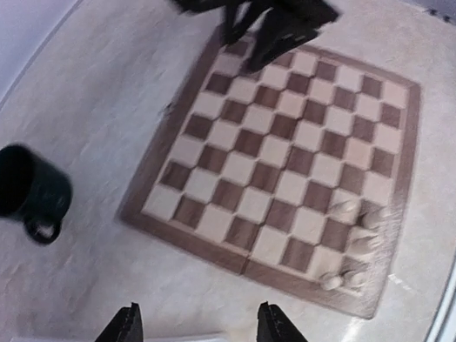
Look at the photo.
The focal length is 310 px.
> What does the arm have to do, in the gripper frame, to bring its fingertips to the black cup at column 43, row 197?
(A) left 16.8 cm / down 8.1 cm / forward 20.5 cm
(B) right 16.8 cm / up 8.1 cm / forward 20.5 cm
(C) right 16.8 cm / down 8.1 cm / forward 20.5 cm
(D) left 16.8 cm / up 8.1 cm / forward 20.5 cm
A
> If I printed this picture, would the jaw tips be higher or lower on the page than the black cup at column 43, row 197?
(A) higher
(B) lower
B
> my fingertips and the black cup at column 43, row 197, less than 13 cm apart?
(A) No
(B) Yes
A
